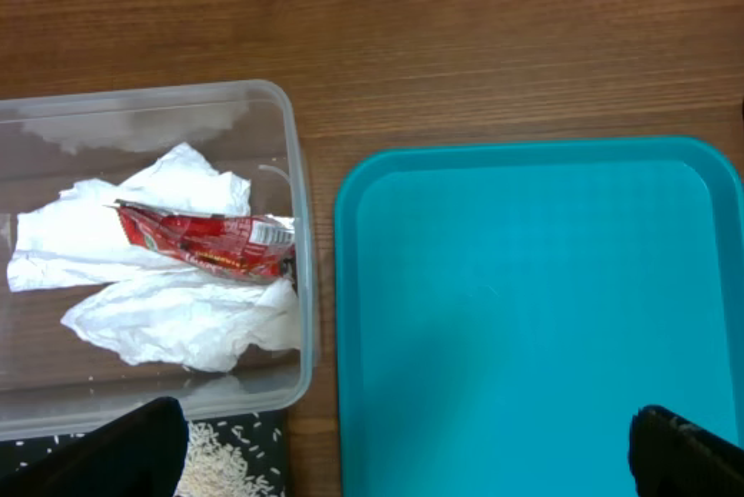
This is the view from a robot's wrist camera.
The fingertips would draw even with the red wrapper after a forward move of 22.0 cm.
Aligning the TCP with the red wrapper requires a shift to the left.
